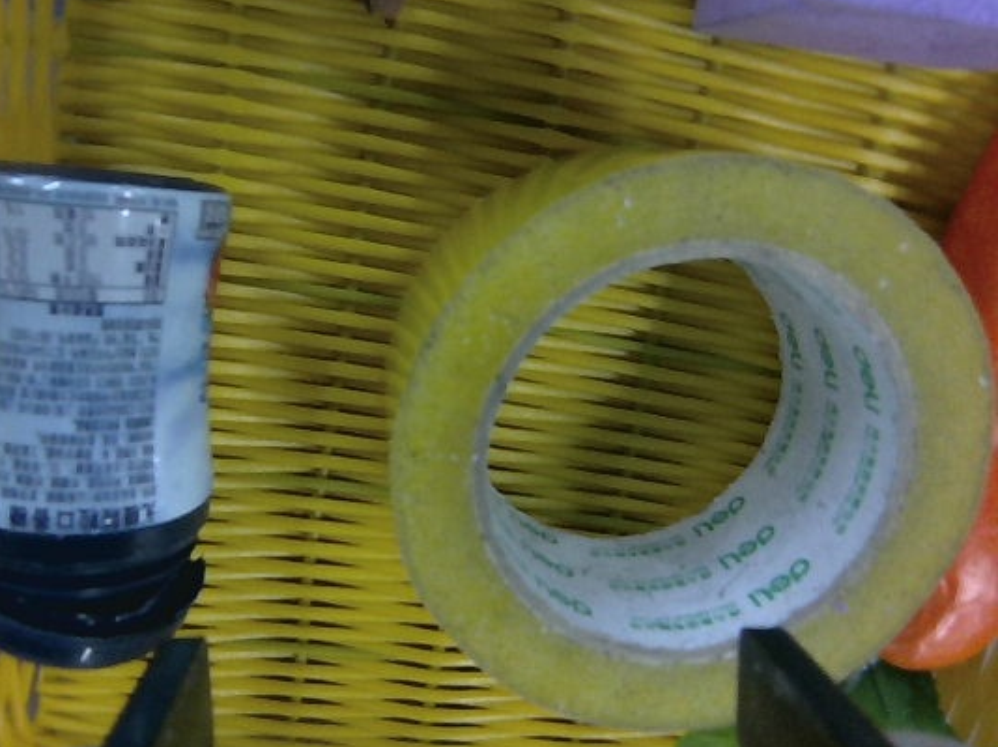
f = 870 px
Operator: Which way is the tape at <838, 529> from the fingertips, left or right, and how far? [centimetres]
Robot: Right 7 centimetres
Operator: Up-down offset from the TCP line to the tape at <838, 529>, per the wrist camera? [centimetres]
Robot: Up 2 centimetres
